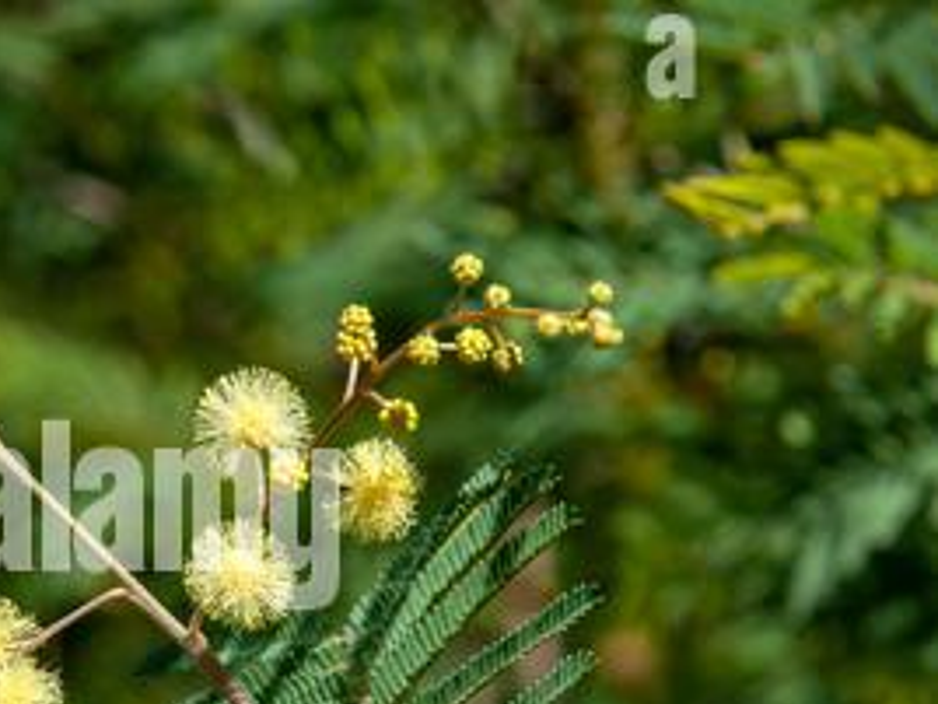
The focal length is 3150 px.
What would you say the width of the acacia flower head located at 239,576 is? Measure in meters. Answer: 0.010 metres.
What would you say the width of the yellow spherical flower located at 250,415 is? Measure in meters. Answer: 0.010 metres.
